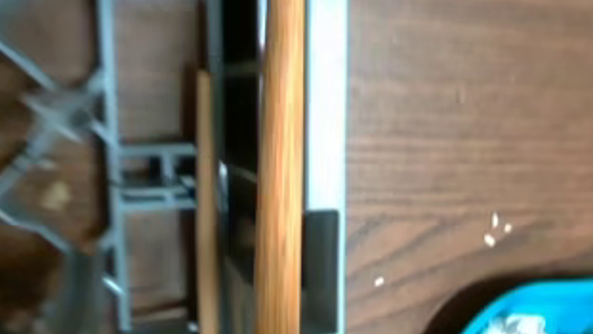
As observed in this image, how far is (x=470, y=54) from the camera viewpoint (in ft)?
0.85

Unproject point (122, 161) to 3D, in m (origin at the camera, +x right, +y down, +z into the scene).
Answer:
(-0.060, -0.002, 0.212)

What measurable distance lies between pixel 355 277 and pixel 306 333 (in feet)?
0.38

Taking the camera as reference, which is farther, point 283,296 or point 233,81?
point 233,81

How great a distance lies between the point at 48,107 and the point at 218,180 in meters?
0.06

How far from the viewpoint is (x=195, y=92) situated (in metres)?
0.22

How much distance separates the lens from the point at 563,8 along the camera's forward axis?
0.879 feet

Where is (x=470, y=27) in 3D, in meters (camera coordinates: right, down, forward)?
(0.070, -0.056, 0.257)

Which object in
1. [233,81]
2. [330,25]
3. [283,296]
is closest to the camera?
[283,296]

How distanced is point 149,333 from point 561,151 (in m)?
0.19

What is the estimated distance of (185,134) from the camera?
22.2cm

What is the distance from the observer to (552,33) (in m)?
0.27

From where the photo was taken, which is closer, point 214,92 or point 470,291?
point 214,92

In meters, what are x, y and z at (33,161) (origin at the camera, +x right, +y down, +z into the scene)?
(-0.090, -0.002, 0.208)

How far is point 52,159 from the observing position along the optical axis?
211mm

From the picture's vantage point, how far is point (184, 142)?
22.0 centimetres

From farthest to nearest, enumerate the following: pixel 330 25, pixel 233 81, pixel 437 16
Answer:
pixel 437 16 > pixel 233 81 > pixel 330 25

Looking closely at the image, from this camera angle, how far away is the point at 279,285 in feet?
0.30

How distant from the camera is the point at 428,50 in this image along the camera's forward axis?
0.25 meters

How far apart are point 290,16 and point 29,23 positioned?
0.14m

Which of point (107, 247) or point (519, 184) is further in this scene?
point (519, 184)

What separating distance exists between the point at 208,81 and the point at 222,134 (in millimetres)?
18

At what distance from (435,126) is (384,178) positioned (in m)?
0.03
